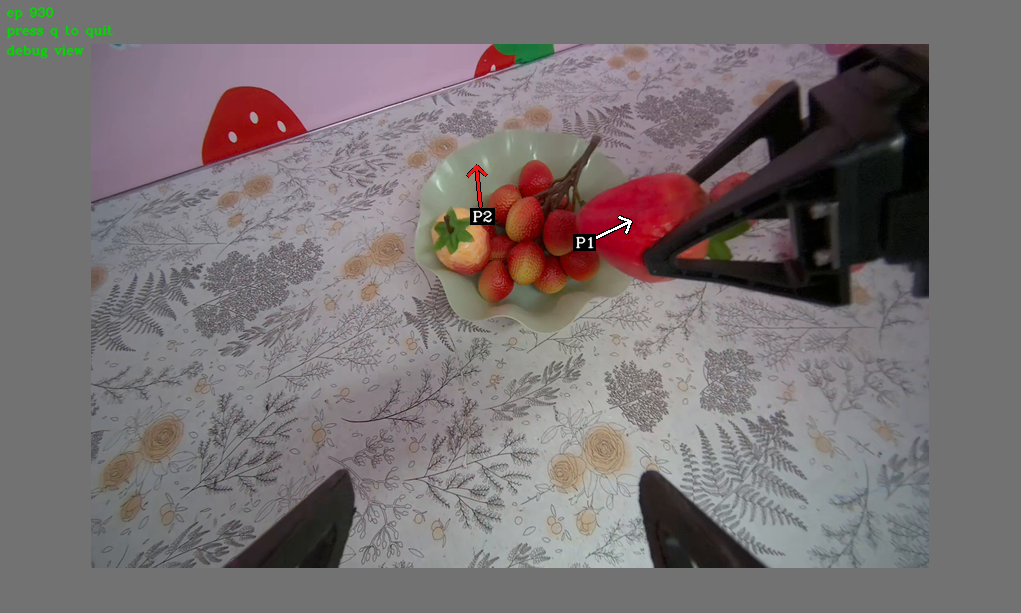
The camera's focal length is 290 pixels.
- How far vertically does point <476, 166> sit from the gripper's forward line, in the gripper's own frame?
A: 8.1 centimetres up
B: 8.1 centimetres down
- A
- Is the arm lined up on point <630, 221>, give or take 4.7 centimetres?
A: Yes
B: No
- B
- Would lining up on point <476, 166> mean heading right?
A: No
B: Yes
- A
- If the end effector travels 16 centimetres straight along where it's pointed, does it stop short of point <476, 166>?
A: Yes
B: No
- A
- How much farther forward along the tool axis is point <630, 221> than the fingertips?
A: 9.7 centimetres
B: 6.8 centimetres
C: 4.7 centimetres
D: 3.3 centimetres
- A
